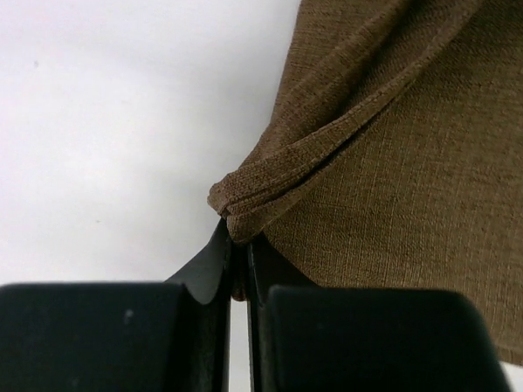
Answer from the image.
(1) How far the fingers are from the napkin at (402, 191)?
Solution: 7.4 centimeters
